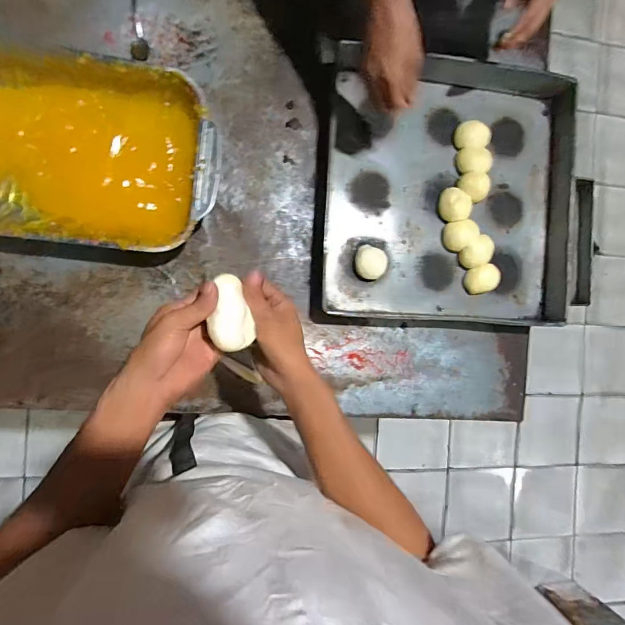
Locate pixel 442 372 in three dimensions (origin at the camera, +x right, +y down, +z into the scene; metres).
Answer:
(0.236, 0.109, 0.704)

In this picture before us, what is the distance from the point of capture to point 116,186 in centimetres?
57.5

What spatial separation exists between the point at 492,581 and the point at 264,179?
0.60 m

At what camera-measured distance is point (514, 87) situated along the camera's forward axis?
28.13 inches

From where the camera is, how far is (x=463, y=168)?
2.254 ft

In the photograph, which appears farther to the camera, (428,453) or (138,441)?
(428,453)

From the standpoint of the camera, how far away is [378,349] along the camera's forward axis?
693 millimetres

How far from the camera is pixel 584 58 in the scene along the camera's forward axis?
1569 mm

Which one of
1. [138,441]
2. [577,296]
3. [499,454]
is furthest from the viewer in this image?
[499,454]

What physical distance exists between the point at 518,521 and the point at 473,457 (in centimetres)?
32.7

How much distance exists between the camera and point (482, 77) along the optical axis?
2.337 feet

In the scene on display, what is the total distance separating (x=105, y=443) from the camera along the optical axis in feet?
1.13

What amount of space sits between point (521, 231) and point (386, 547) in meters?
0.64

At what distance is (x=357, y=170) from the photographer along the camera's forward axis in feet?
2.23

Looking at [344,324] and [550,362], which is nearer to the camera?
[344,324]

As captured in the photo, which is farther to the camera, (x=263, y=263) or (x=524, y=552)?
(x=524, y=552)

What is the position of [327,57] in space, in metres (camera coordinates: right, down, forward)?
(0.026, -0.447, 0.680)

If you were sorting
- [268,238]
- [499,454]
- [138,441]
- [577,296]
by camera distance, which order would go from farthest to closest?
1. [499,454]
2. [577,296]
3. [268,238]
4. [138,441]

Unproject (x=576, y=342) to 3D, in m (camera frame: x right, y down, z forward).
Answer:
(1.110, 0.126, 1.628)

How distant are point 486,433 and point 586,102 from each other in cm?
140.0

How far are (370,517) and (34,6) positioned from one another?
2.798 feet

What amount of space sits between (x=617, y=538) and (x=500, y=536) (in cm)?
52.2

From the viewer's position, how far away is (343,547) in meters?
0.27
